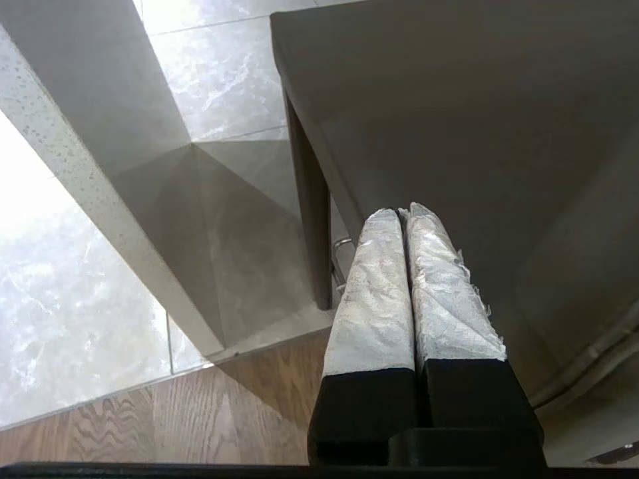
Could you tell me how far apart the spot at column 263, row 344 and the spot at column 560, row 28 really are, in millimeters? 683 millimeters
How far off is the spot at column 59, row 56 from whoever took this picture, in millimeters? 407 millimeters
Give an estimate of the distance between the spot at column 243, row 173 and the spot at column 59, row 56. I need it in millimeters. 698 millimeters
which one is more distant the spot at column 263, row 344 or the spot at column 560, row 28 the spot at column 263, row 344
